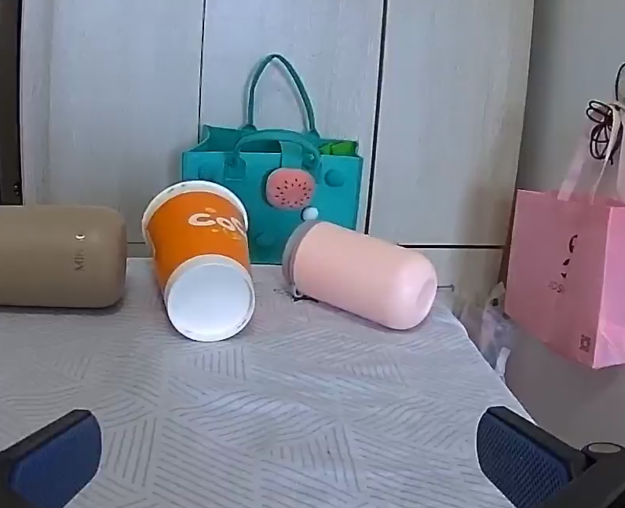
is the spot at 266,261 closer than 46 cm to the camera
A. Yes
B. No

B. No

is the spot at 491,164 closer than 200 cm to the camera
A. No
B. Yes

B. Yes

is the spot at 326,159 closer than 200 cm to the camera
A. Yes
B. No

A. Yes

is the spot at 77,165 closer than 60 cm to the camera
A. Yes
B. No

B. No

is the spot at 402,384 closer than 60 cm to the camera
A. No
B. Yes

B. Yes

